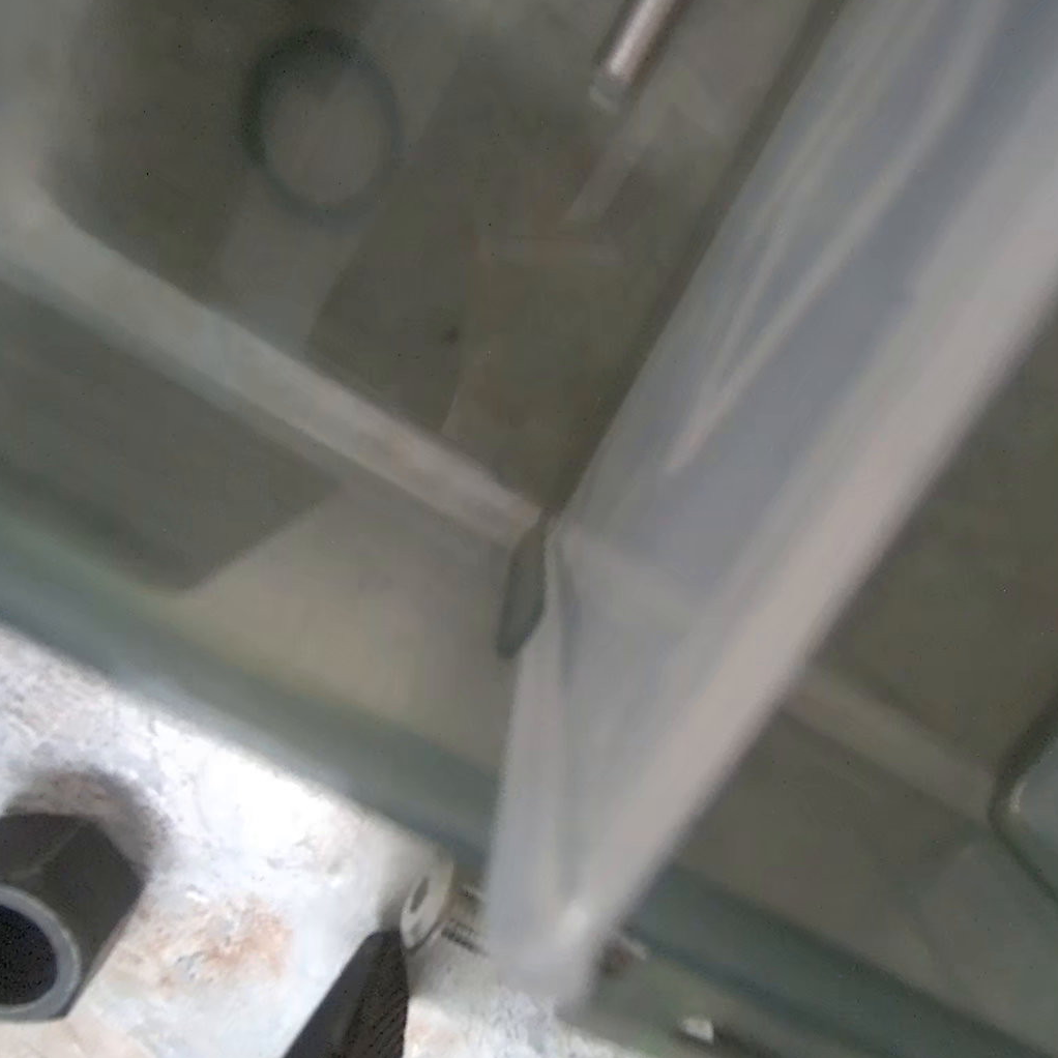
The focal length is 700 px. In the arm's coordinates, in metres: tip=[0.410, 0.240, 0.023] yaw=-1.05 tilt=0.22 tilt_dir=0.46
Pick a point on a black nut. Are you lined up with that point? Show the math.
Black nut: pixel (21, 910)
Where the gripper would land: (547, 942)
Error right in the image ≈ -0.063 m
Error up in the image ≈ 0.014 m
Image right, in the arm's axes = (cos(yaw), sin(yaw)) = (cos(-1.05), sin(-1.05)) = (0.498, -0.867)
Image up, in the arm's axes = (-sin(yaw), cos(yaw)) = (0.867, 0.498)
Move = error right × image right + error up × image up = -0.063 × (0.498, -0.867) + 0.014 × (0.867, 0.498) = (-0.019, 0.062) m
Target = tip + move = (0.410, 0.240) + (-0.019, 0.062) = (0.391, 0.302) m
Length of the move = √((-0.019)² + 0.062²) = 0.065 m
Lined up (within 0.02 m)? 0.065 ≥ 0.02, so no
